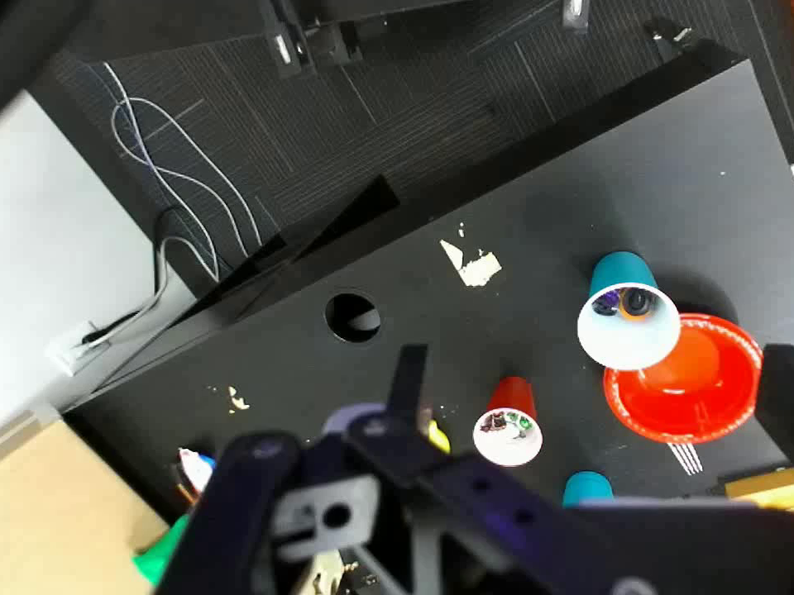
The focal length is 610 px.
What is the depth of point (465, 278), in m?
0.727
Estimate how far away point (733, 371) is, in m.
0.714
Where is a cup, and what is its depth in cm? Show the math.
Location: (628, 315)
Edges: (592, 273), (654, 364)
Apparent span = sqrt((654 - 592)^2 + (364 - 273)^2) = 110 px
True span: about 12.1 cm
Depth = focal length * true span / apparent span = 610 * 12.1 / 110 = 67.1 cm
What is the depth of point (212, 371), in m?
0.843
